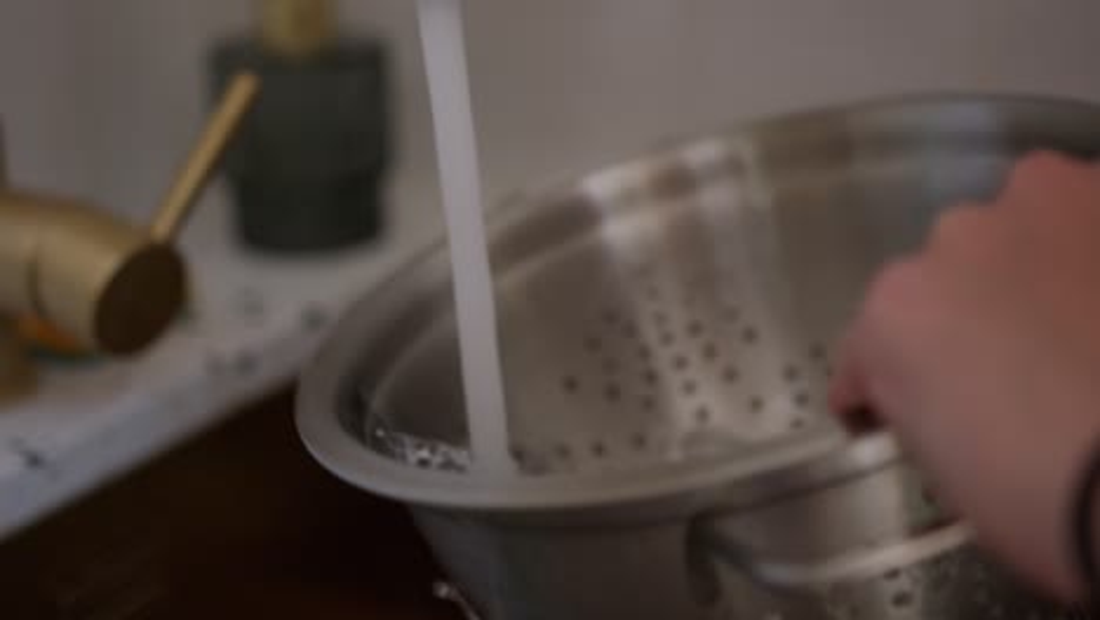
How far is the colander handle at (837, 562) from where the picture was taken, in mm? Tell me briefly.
The range from the camera to the colander handle at (837, 562) is 651 mm.
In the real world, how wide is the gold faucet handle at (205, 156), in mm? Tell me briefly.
The gold faucet handle at (205, 156) has a width of 10 mm.
